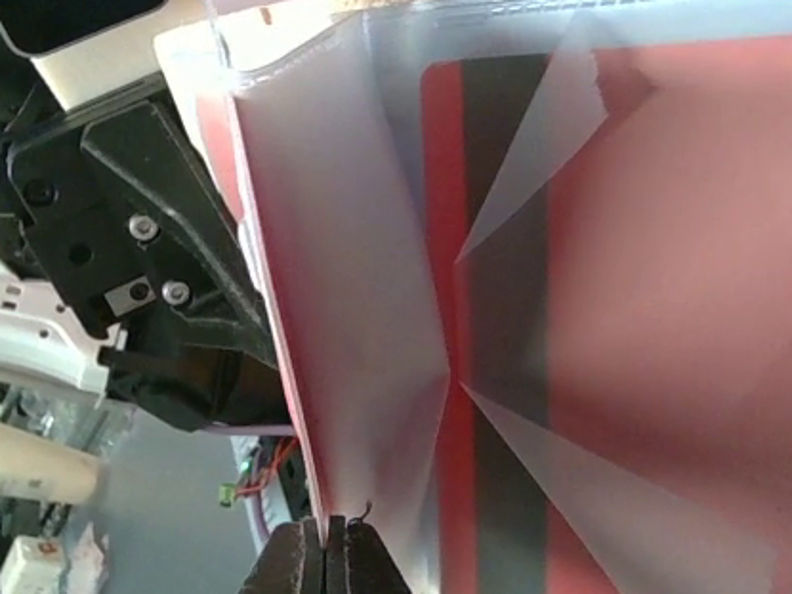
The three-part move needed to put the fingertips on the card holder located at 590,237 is 1.3 inches right, 1.5 inches up and 0.6 inches forward.
